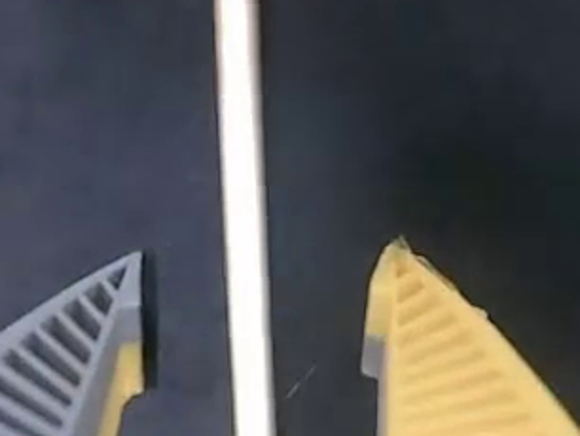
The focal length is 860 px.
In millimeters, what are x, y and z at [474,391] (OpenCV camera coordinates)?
(21, 20, 106)

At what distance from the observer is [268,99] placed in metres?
0.164

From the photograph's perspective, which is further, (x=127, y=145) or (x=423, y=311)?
(x=127, y=145)

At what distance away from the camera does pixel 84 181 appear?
169mm

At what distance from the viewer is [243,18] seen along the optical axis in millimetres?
160

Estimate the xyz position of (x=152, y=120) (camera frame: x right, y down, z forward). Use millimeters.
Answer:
(-27, -19, 166)

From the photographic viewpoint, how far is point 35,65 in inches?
6.47

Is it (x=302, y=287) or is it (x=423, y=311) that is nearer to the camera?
(x=423, y=311)

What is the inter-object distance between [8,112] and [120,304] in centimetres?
6.7

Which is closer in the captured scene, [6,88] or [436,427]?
[436,427]

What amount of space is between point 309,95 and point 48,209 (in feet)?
0.188

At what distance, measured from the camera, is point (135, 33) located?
16.2 cm

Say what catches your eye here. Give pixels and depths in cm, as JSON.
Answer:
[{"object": "single chopstick", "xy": [234, 80], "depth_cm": 16.3}]

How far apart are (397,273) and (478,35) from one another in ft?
0.174

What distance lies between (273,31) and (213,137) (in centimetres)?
2.4

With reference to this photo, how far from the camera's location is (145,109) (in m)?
0.165

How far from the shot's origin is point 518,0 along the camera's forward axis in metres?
0.157

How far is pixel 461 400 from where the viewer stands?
104mm
